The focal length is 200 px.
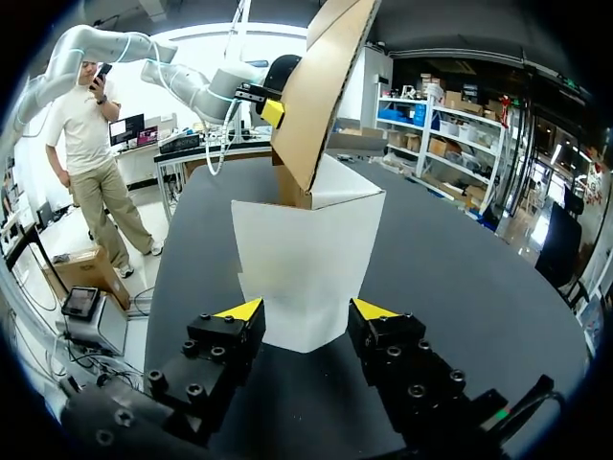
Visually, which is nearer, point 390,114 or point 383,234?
point 383,234

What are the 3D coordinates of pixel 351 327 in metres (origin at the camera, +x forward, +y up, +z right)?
(0.104, -0.055, 0.024)

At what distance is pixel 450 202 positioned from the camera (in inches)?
78.53

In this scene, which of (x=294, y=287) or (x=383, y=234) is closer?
(x=294, y=287)

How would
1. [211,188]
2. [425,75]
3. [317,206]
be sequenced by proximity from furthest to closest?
[425,75], [211,188], [317,206]

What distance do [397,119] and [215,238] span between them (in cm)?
351.6

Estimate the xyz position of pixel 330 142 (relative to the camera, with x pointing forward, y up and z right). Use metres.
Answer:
(1.982, 0.929, 0.234)

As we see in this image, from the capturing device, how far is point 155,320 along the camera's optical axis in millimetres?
147

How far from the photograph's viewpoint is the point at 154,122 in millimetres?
2030

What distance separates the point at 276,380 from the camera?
0.407 feet

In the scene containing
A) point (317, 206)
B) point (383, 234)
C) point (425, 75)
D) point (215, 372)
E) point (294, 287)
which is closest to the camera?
point (215, 372)

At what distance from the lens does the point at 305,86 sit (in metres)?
0.15

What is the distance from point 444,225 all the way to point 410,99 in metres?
3.18

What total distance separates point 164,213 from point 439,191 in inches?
130.07

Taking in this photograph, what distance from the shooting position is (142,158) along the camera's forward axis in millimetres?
2263

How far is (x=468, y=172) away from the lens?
1803mm

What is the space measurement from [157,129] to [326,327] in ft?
11.14

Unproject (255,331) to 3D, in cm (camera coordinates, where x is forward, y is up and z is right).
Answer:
(9.1, -5.1, -2.7)

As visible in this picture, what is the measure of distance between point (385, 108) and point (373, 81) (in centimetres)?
58.1

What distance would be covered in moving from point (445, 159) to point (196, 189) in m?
2.78

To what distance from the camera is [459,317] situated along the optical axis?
173 millimetres

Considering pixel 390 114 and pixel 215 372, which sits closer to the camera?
pixel 215 372

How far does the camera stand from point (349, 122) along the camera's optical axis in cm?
316.1
